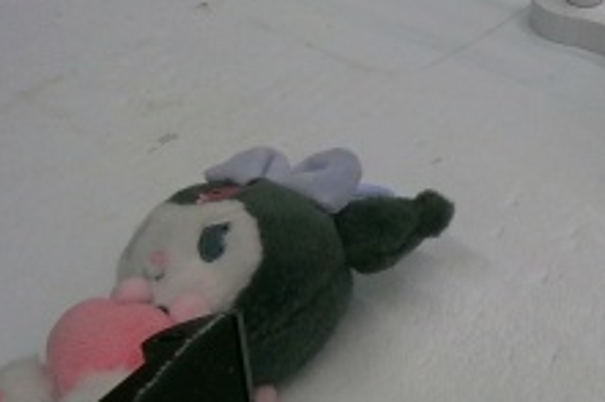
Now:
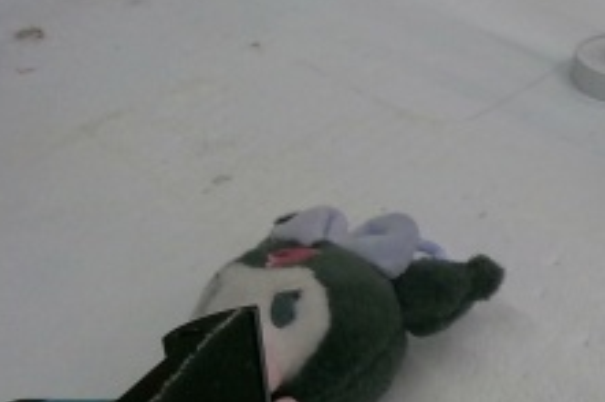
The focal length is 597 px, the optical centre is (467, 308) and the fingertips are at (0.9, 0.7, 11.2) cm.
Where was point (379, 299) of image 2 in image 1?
[317, 232]
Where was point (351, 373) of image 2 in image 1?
[289, 308]
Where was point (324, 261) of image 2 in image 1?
[257, 194]
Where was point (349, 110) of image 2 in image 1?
[299, 65]
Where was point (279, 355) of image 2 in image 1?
[209, 290]
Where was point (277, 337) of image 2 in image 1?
[206, 271]
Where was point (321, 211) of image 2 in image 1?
[260, 152]
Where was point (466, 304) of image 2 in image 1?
[414, 240]
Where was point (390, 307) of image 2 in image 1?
[330, 241]
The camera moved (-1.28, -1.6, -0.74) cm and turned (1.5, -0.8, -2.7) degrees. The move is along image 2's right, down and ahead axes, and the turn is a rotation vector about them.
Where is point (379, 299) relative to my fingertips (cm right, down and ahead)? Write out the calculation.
Match in image 1: (317, 232)
Lens distortion: small
Corrected for the turn = (317, 232) rotated by (-1.5, 0.8, 2.7) degrees = (330, 241)
Parallax in y = 241 - 299 = -58 px
Pixels from centre = 241 - 308 = -67 px
Depth = (focal length * move down - pixels from centre * move ahead) / parallax = (597 * (-1.6) - (-67) * (-0.74)) / (-58) = (-955.2 - 49.58) / (-58) = -1004.78 / (-58) = 17.3 cm
Right of the camera = (x - centre x) * depth / focal length = (379 - 467) * 17.3 / 597 = -2.6 cm
Down from the camera = (y - centre y) * depth / focal length = (299 - 308) * 17.3 / 597 = -0.3 cm
From the fingertips = (right, down, depth) - fingertips = (-2.6, -0.3, 17.3) - (0.9, 0.7, 11.2) = (-3.5, -1.0, 6.1) cm
Between the fingers? no
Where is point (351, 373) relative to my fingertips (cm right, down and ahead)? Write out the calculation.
Match in image 1: (289, 308)
Lens distortion: small
Corrected for the turn = (289, 308) rotated by (-1.5, 0.8, 2.7) degrees = (298, 315)
Parallax in y = 315 - 373 = -58 px
Pixels from centre = 315 - 308 = 7 px
Depth = (focal length * move down - pixels from centre * move ahead) / parallax = (597 * (-1.6) - 7 * (-0.74)) / (-58) = (-955.2 - (-5.18)) / (-58) = -950.02 / (-58) = 16.4 cm
Right of the camera = (x - centre x) * depth / focal length = (351 - 467) * 16.4 / 597 = -3.2 cm
Down from the camera = (y - centre y) * depth / focal length = (373 - 308) * 16.4 / 597 = 1.8 cm
From the fingertips = (right, down, depth) - fingertips = (-3.2, 1.8, 16.4) - (0.9, 0.7, 11.2) = (-4.1, 1.1, 5.2) cm
Between the fingers? no
